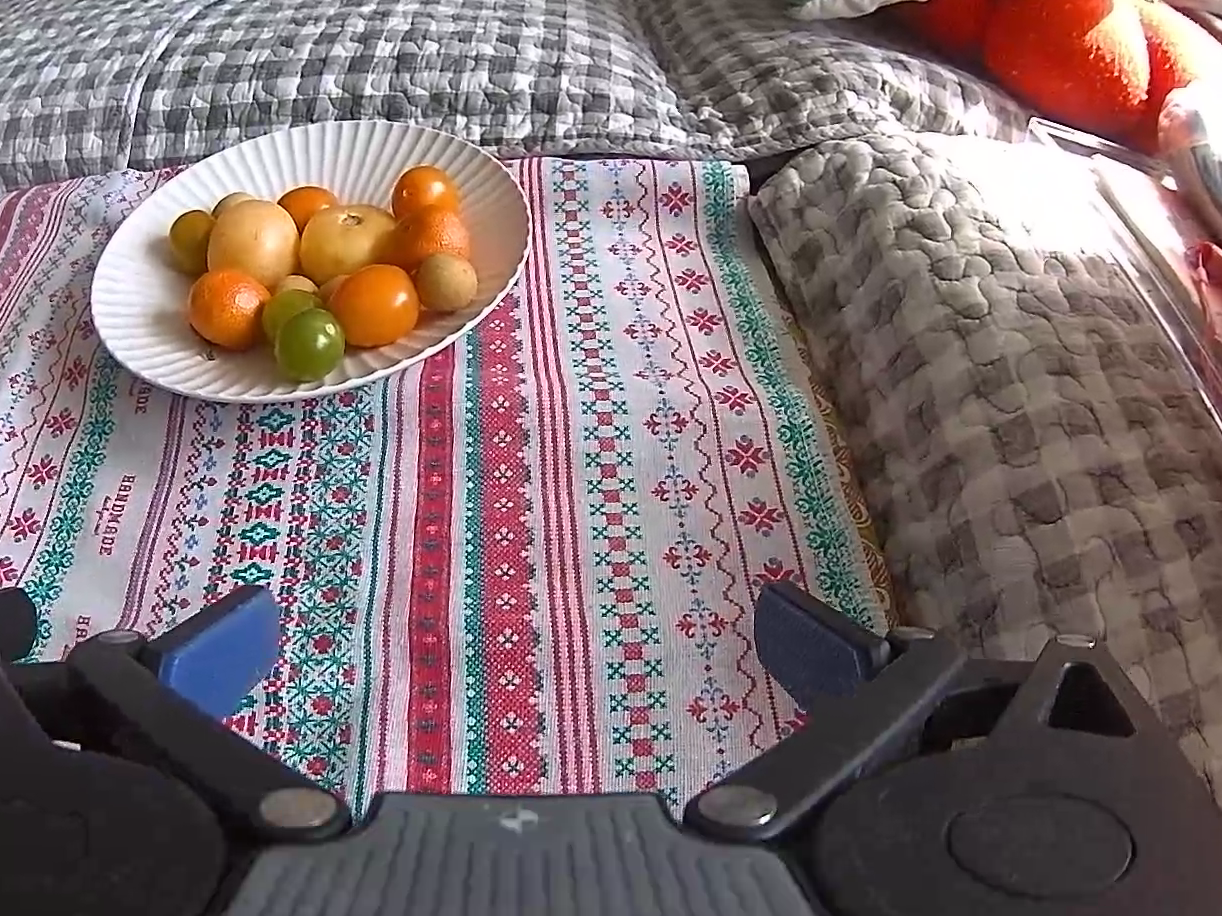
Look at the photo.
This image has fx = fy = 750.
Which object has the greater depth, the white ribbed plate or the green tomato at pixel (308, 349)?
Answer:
The white ribbed plate sits farther back.
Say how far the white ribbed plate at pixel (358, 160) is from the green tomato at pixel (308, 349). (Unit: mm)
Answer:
About 170 mm apart.
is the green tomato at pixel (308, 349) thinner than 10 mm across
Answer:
No.
